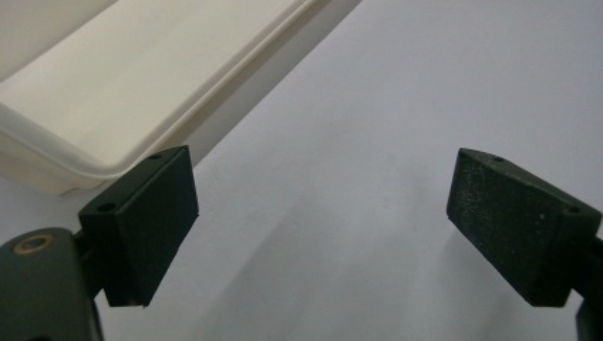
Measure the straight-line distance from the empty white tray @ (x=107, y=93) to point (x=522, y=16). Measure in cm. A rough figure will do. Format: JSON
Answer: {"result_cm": 25}
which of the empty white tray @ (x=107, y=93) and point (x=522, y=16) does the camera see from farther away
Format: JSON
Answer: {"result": "empty white tray @ (x=107, y=93)"}
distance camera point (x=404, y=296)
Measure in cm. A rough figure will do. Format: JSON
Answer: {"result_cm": 11}
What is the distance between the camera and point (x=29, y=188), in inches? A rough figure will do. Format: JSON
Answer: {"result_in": 7}
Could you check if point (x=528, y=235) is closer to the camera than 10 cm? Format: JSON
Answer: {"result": true}
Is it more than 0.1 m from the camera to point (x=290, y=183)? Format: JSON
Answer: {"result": true}
